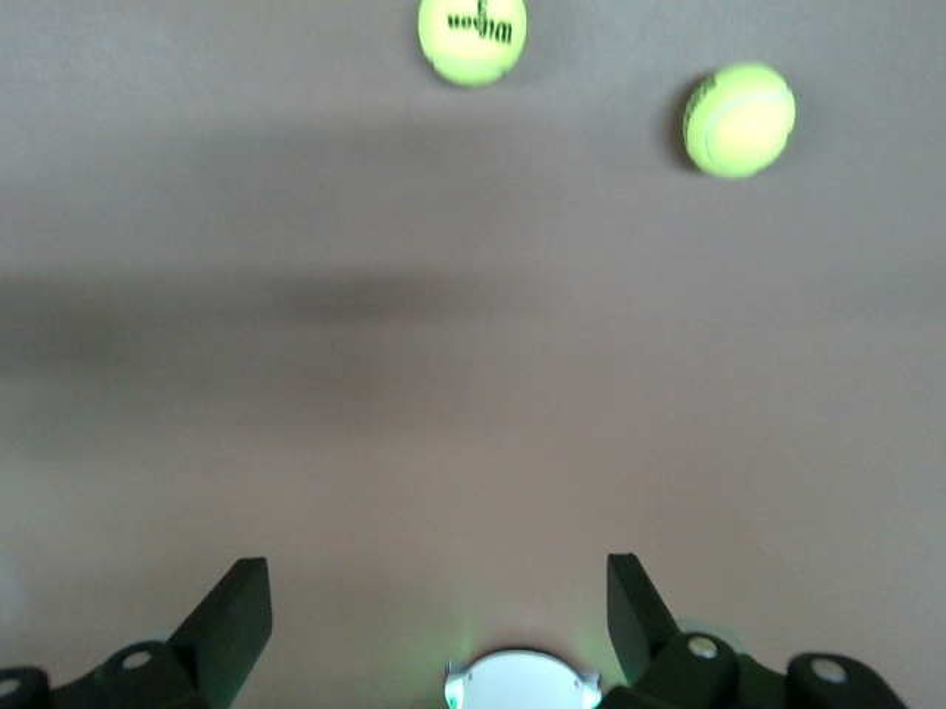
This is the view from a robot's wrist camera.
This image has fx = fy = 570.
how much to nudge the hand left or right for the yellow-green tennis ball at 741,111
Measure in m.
right 0.174
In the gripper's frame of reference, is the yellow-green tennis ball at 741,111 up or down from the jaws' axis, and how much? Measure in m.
up 0.187
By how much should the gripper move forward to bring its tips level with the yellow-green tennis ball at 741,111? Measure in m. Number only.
0.203
